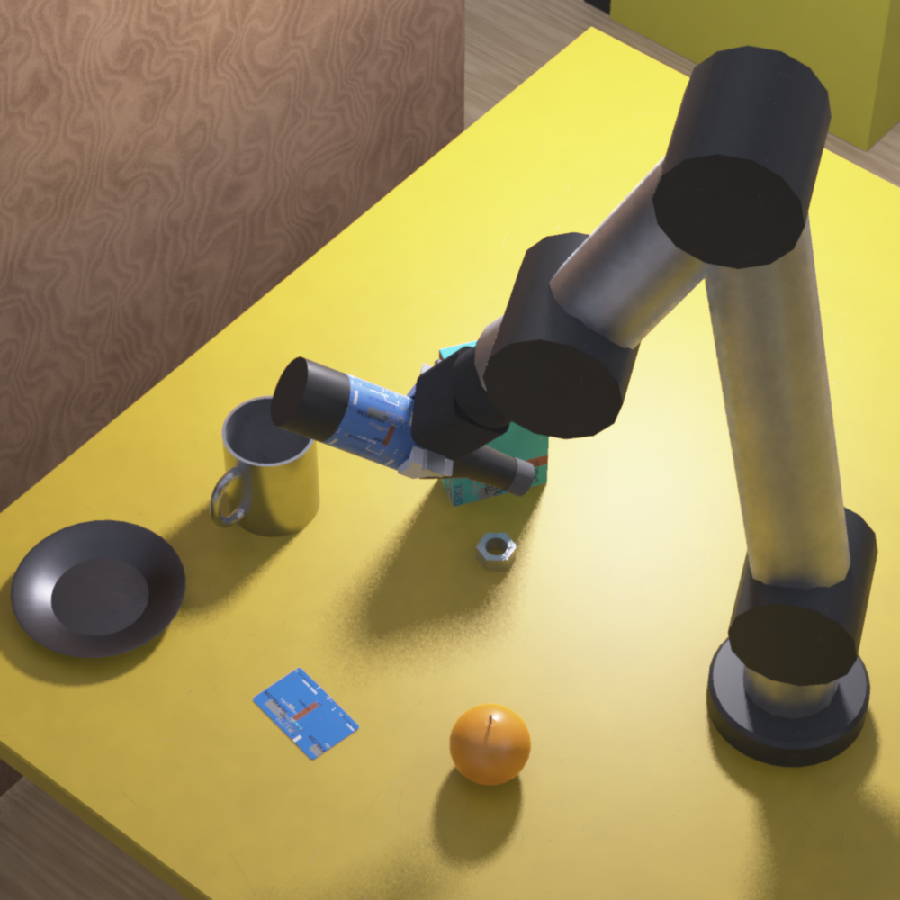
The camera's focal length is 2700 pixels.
Estimate how far from the lens the card @ (306, 713) is. Use m. Just the number.
Answer:
2.37
What depth would a depth sensor at the camera report for the bottle @ (374, 424)? Use m. Just the number.
Answer:
2.19
Find the depth of the nut @ (493, 544). Use m. Just the number.
Answer:
2.48
